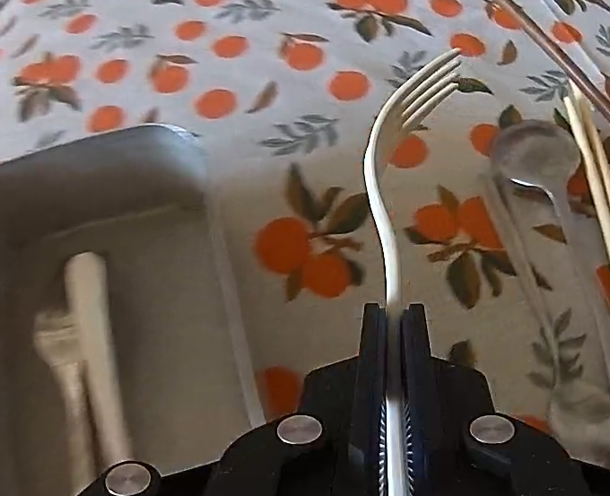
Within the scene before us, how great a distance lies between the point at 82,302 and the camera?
204 millimetres

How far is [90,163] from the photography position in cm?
21.4

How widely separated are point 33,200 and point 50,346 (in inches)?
2.54

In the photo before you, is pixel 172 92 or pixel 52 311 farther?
pixel 172 92

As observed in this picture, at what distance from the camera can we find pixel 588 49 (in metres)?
0.287

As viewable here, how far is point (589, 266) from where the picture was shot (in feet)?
0.720

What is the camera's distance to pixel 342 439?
0.281 feet

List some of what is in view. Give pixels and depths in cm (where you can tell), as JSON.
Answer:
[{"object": "cream utensil", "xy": [94, 344], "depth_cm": 19.9}, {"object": "metal spoon", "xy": [531, 158], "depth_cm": 24.9}, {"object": "cream plastic fork", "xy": [375, 188]}]

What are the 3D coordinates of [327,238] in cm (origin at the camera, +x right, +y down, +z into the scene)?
(1.0, -0.4, 23.7)

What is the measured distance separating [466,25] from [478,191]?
4.80 inches

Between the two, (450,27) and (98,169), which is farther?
(450,27)

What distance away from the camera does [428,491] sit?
0.073 metres

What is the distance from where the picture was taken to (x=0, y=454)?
19.1 centimetres

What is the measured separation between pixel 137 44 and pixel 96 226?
13.0 centimetres

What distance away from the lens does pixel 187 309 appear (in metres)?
0.224

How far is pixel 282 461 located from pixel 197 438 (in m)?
0.132

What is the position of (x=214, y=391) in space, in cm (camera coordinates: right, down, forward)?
(-3.6, 5.6, 20.8)

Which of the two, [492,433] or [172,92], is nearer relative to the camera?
[492,433]
